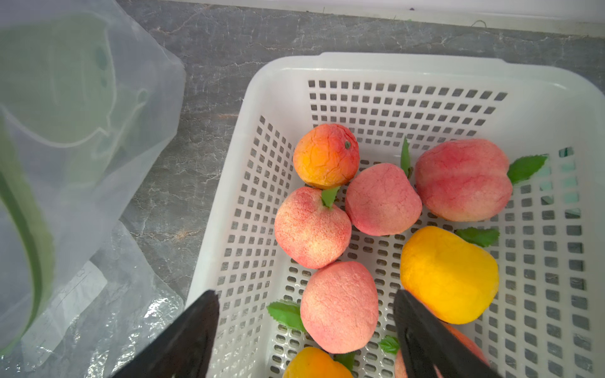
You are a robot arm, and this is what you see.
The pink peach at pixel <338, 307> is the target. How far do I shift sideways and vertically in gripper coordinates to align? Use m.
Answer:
right 0.027, then down 0.069
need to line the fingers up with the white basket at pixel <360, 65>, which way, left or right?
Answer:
right
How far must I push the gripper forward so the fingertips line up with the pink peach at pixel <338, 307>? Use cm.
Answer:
4.7
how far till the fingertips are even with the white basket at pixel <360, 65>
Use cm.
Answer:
14.1
